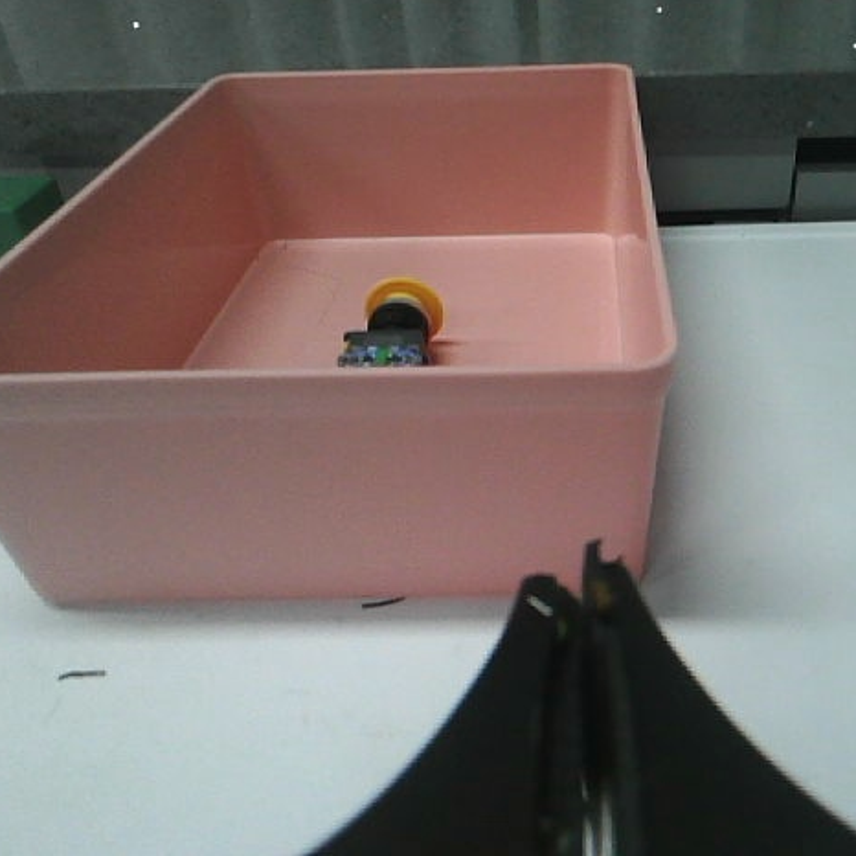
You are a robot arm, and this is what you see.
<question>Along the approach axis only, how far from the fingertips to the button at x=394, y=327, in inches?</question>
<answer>12.2 in</answer>
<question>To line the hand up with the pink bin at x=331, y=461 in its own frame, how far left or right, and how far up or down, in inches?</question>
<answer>3.0 in to the left, 1.9 in down</answer>
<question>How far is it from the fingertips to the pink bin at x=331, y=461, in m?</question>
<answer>0.183 m</answer>
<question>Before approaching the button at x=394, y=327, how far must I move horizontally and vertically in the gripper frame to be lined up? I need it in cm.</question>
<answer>8.4 cm to the left, 4.9 cm down</answer>
